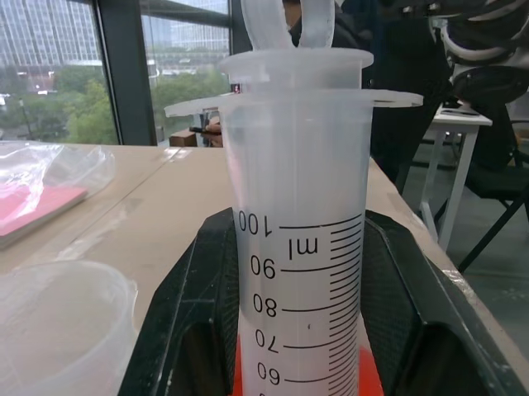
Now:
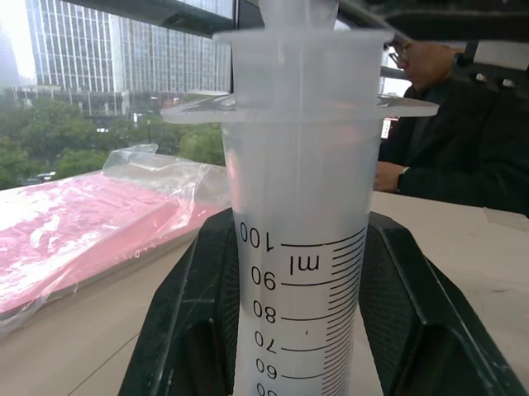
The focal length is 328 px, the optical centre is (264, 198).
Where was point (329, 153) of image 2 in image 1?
moved
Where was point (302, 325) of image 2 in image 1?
moved
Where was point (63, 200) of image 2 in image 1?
out of view
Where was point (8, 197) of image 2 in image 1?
out of view
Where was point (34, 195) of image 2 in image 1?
out of view
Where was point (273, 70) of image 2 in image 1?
moved
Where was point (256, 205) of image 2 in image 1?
moved
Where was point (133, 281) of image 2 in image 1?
out of view
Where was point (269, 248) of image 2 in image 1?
moved
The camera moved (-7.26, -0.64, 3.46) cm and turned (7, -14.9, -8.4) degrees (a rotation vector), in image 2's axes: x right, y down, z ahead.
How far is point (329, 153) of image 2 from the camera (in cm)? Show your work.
Match in image 1: it moved, so can't triangulate
Depth by eye ≈ 6.7 cm
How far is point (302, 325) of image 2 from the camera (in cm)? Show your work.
Match in image 1: it moved, so can't triangulate
Depth by eye ≈ 7.9 cm
